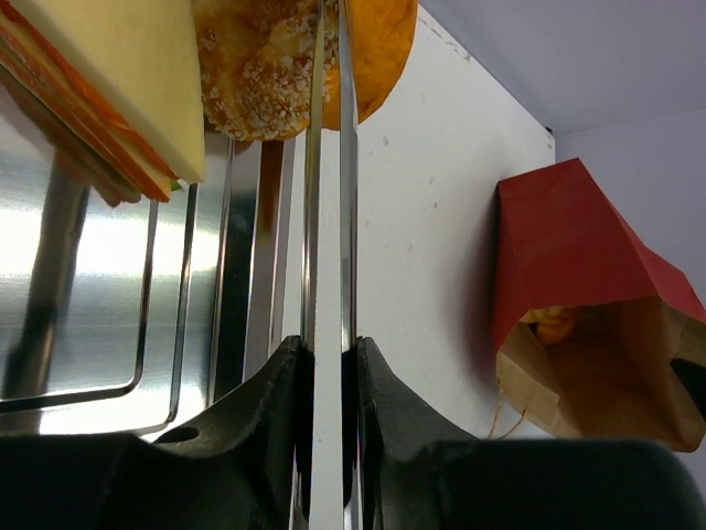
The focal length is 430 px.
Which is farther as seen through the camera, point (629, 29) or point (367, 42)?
point (629, 29)

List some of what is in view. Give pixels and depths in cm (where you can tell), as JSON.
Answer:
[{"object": "steel", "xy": [349, 265]}, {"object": "bag", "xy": [574, 255], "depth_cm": 45.6}]

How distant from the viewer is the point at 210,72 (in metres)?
0.20

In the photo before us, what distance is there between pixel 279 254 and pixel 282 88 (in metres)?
0.12

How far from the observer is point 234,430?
74 mm

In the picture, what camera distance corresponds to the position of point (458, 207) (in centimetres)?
51.5

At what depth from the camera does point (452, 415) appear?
1.633 ft

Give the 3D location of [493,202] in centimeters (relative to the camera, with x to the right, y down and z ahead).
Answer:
(18.8, -9.3, 60.5)

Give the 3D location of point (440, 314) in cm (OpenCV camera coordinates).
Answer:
(8.9, 5.0, 47.5)

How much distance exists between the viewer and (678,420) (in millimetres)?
534

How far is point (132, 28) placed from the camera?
0.16m

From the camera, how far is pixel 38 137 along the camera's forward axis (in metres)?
0.18

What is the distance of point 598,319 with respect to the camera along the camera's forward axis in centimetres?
72.4

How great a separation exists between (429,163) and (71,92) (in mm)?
354

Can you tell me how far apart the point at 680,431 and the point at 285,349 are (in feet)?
2.02

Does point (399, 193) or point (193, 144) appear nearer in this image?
point (193, 144)

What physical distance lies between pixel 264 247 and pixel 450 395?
316mm

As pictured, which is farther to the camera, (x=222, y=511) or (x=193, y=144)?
(x=193, y=144)
